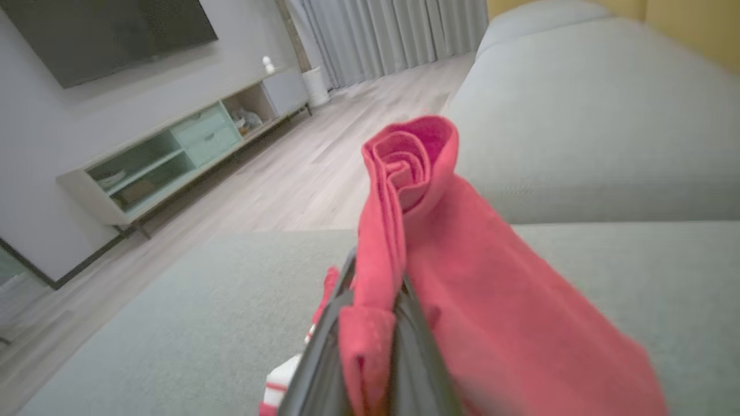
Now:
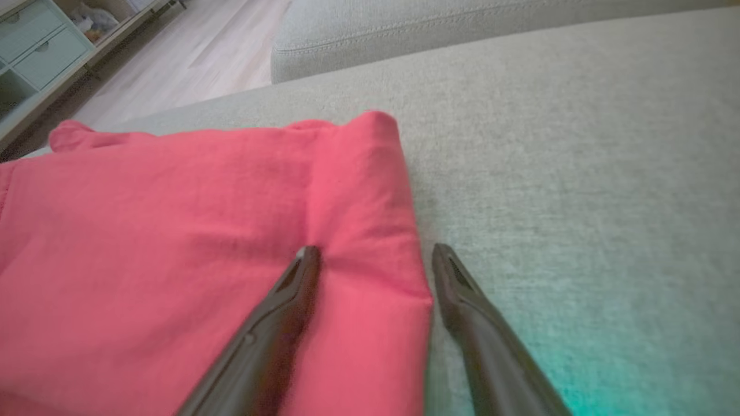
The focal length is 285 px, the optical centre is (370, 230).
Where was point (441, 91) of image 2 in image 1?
[597, 284]
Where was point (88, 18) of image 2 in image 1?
[242, 118]
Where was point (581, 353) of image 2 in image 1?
out of view
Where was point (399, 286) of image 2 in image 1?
out of view
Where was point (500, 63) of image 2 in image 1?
[643, 266]
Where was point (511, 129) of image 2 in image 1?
[665, 336]
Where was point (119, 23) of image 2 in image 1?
[262, 123]
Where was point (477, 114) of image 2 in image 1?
[634, 315]
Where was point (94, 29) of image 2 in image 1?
[245, 126]
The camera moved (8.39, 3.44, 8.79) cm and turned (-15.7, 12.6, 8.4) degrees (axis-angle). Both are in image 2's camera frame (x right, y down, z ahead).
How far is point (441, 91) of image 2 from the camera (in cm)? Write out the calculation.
In image 1: (597, 284)
Lens distortion: small
With the camera's turn undone = (597, 284) rotated by (15.7, -12.6, -8.4) degrees = (508, 178)
Parallax in y = 178 - 91 = 87 px
Pixels from centre = 178 - 230 = -52 px
Depth = (focal length × move down - pixels from centre × move ahead) / parallax = (285 × 3.44 - (-52) × 8.79) / 87 = (980.4 - (-457.08)) / 87 = 1437.48 / 87 = 16.5 cm
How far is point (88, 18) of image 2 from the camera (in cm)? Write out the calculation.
In image 1: (242, 118)
Lens distortion: too large to triangulate
Depth by eye ≈ 168.7 cm
